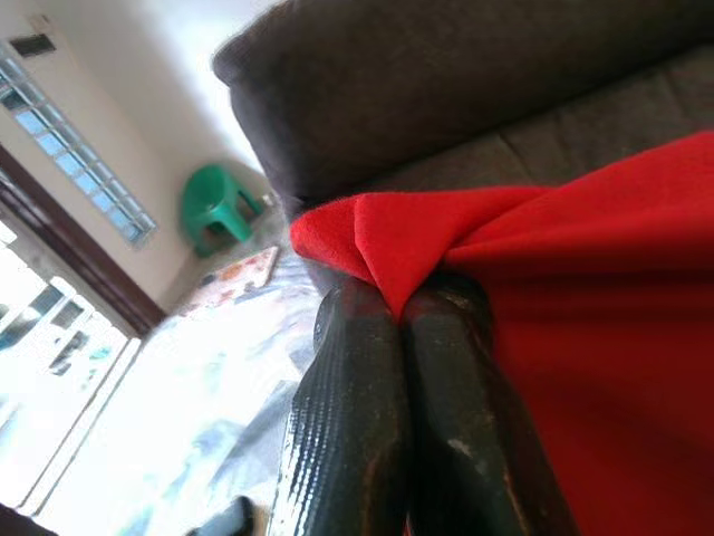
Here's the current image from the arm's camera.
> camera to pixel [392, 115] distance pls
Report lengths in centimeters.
45.7
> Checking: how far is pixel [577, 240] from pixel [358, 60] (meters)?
0.406
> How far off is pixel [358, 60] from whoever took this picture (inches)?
17.2
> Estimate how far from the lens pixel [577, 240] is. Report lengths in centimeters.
8.3
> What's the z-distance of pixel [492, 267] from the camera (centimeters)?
8.6
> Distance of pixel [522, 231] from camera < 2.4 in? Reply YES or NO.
NO
